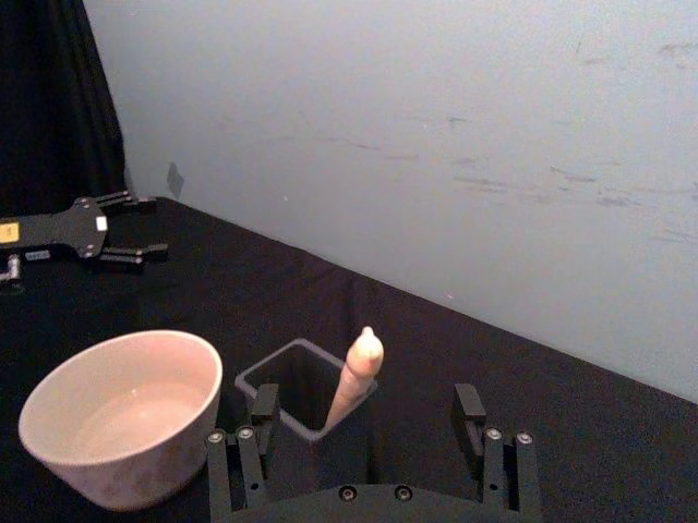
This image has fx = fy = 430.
- Quick one: depth of the cup at (65,463)?
A) 25 cm
B) 13 cm
C) 7 cm
- A
- Estimate the true distance between the spoon at (357,379) and the cup at (65,463).
A) 18 cm
B) 10 cm
- A
- What's the depth of the spoon at (357,379) in this frame?
A) 21 cm
B) 8 cm
C) 13 cm
- A
- What's the camera depth reading for the point at (656,291)?
A) 38 cm
B) 24 cm
- A
- The point at (374,203) closer than the point at (485,393)?
A) No
B) Yes
- A
